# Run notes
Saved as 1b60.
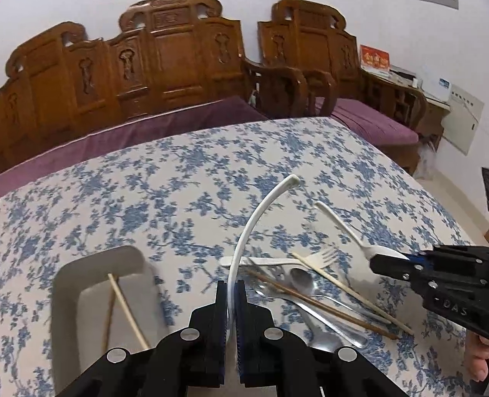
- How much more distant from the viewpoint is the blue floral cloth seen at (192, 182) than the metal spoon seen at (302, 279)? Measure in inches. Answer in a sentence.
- The offset in depth of the blue floral cloth seen at (192, 182) relative to the metal spoon seen at (302, 279) is 6.2in.
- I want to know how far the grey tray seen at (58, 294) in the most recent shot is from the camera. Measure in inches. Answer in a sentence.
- From the lens, the grey tray seen at (58, 294) in the most recent shot is about 7.5in away.
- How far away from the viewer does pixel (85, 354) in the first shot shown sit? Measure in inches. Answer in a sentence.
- Pixel (85, 354) in the first shot shown lies at roughly 6.9in from the camera.
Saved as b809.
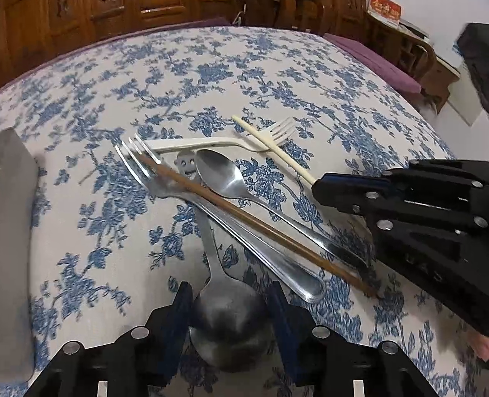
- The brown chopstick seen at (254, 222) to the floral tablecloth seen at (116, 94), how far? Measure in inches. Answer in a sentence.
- The distance of the brown chopstick seen at (254, 222) from the floral tablecloth seen at (116, 94) is about 9.3in.
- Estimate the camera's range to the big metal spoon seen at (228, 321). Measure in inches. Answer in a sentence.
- The estimated depth of the big metal spoon seen at (228, 321) from the camera is 4.0in.
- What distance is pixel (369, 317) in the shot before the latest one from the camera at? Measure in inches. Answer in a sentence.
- The distance from the camera to pixel (369, 317) in the shot before the latest one is 8.8in.
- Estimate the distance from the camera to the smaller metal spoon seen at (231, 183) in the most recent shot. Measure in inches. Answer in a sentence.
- From where the picture was taken, the smaller metal spoon seen at (231, 183) in the most recent shot is about 6.6in away.
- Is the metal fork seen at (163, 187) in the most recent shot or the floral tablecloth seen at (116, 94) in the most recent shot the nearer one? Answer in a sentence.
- For the metal fork seen at (163, 187) in the most recent shot versus the floral tablecloth seen at (116, 94) in the most recent shot, closer to the camera is the metal fork.
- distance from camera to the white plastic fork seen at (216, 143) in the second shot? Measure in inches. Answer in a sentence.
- The depth of the white plastic fork seen at (216, 143) in the second shot is 7.8in.
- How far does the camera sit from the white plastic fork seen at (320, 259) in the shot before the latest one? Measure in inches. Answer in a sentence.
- From the lens, the white plastic fork seen at (320, 259) in the shot before the latest one is about 11.3in away.
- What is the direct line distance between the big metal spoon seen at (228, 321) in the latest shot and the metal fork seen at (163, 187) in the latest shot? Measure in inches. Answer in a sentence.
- A string stretched from the big metal spoon seen at (228, 321) in the latest shot to the metal fork seen at (163, 187) in the latest shot would measure 4.1in.
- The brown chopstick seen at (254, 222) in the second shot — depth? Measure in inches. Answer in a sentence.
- The distance from the camera to the brown chopstick seen at (254, 222) in the second shot is 6.0in.
